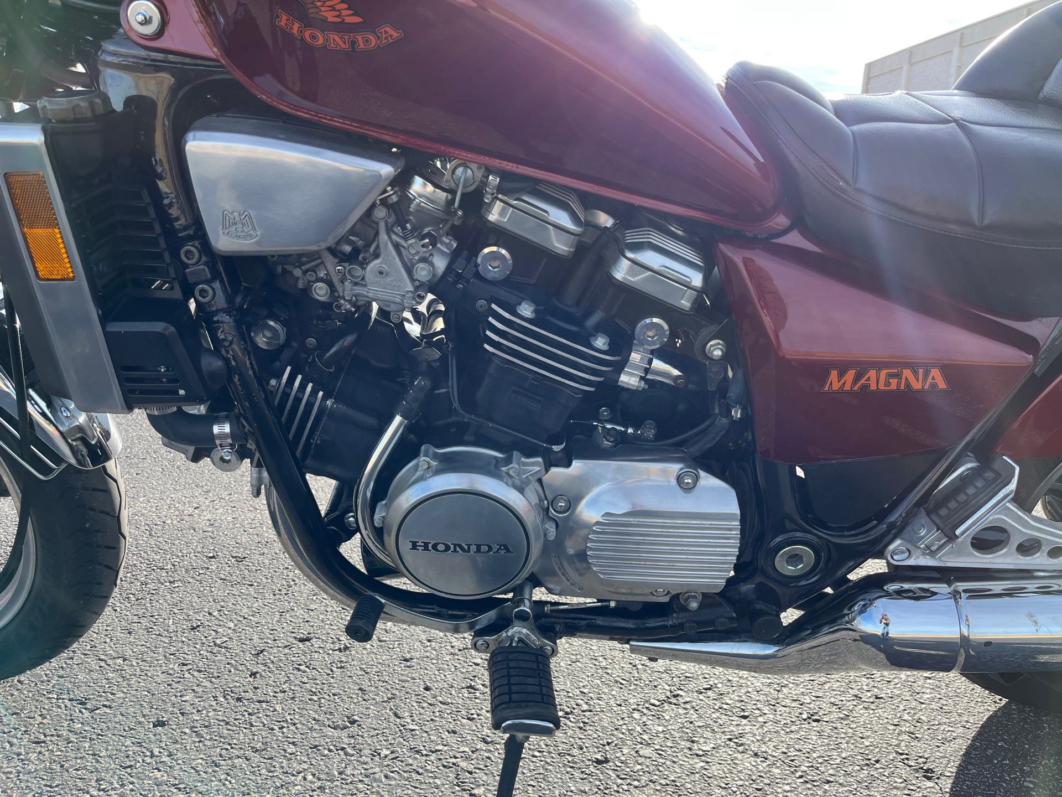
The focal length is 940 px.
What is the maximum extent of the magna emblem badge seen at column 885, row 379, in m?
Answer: around 0.116 metres
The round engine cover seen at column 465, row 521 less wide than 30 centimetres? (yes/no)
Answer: yes
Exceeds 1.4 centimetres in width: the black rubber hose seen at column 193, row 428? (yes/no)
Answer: yes
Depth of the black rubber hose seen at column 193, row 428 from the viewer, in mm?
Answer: I'd say 1020 millimetres.
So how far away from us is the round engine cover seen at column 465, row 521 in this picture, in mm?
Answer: Roughly 976 millimetres from the viewpoint.
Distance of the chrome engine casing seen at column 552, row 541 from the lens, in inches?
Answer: Roughly 40.2 inches.
